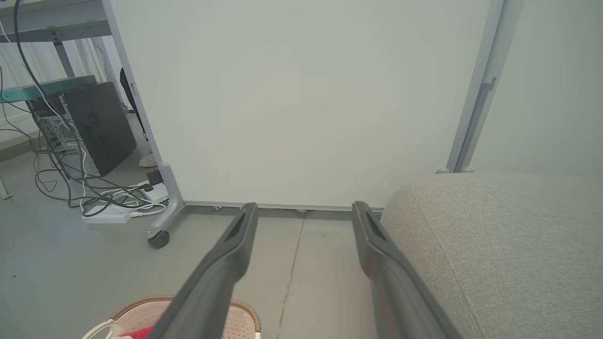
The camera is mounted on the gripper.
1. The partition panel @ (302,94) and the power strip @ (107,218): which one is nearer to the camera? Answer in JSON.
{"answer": "partition panel"}
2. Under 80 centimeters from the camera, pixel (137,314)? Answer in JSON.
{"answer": true}
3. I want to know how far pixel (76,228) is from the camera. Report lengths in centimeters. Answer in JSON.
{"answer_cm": 87.7}
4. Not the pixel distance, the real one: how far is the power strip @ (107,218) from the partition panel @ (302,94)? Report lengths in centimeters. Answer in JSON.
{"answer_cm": 91.5}
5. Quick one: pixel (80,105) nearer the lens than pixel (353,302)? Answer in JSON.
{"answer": false}
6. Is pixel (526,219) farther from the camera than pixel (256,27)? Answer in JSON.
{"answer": false}
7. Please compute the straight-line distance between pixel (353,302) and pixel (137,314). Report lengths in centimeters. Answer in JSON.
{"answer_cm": 47.6}
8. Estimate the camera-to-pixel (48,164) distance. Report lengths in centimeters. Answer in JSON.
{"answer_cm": 141.5}
